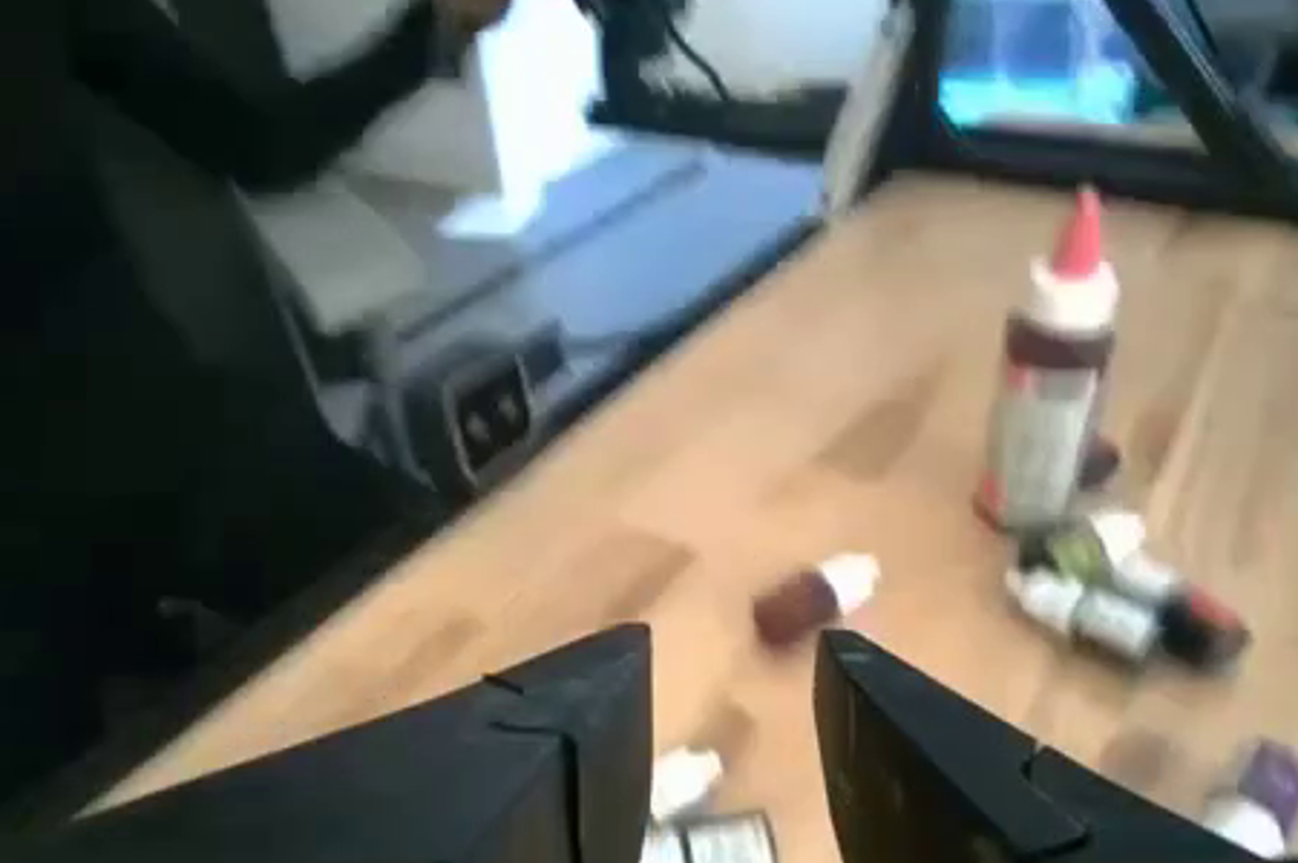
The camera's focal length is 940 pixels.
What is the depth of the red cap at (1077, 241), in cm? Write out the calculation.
Actual size ~ 2.5 cm
Edges: (1077, 194), (1077, 277)
Size in the image = 277 - 194 = 83 px
Depth = focal length * actual size / size in the image = 940 * 2.5 / 83 = 28.3 cm
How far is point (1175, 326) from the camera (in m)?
0.46
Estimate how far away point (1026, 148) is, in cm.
62.5
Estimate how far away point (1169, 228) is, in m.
0.55
